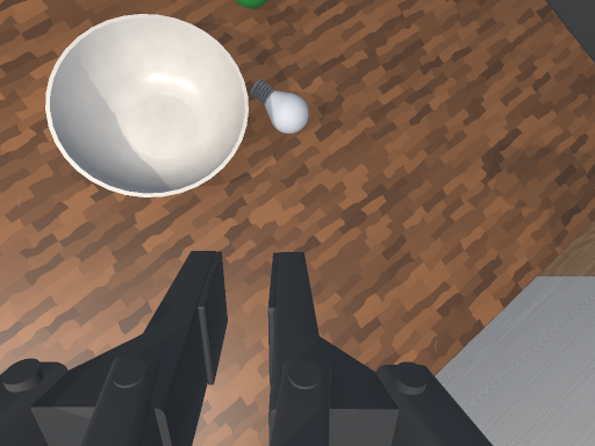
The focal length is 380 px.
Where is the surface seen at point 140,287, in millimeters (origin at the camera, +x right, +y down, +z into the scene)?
(-131, 54, 317)

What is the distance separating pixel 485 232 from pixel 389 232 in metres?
0.10

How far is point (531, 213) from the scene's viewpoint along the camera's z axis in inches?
15.22

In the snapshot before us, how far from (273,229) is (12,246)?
21.1 centimetres

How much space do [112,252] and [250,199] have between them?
124 mm

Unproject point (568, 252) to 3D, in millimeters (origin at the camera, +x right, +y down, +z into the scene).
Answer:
(824, 90, 1156)

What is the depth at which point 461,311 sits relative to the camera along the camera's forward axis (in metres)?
0.36

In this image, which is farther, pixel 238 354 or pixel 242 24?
pixel 242 24

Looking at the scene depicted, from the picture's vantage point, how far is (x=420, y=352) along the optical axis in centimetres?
34.7

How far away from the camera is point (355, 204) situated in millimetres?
357

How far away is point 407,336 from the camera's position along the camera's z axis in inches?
13.69

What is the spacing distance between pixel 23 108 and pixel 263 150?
0.668 feet

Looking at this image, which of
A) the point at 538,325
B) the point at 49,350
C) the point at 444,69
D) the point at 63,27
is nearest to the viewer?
the point at 49,350

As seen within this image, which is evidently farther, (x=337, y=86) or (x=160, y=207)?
(x=337, y=86)

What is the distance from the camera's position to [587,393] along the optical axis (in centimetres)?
45.4

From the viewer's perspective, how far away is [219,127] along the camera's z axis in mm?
333

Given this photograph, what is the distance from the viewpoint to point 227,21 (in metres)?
0.36
